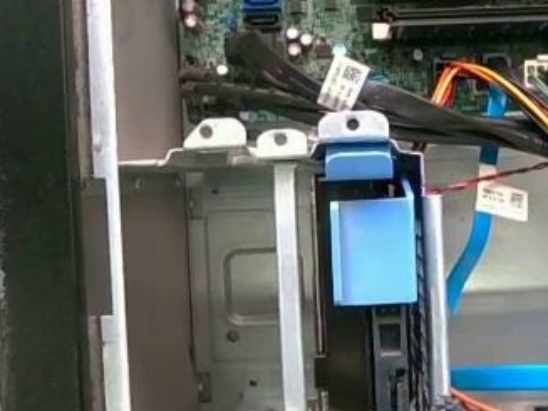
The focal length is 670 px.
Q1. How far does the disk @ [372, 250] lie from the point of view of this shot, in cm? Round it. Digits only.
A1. 16

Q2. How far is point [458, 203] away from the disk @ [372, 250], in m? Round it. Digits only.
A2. 0.17

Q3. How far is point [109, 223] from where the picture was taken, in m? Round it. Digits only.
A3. 0.16

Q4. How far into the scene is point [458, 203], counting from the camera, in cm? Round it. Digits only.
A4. 32

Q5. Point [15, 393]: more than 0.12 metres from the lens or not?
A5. yes

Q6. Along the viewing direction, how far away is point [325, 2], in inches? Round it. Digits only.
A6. 12

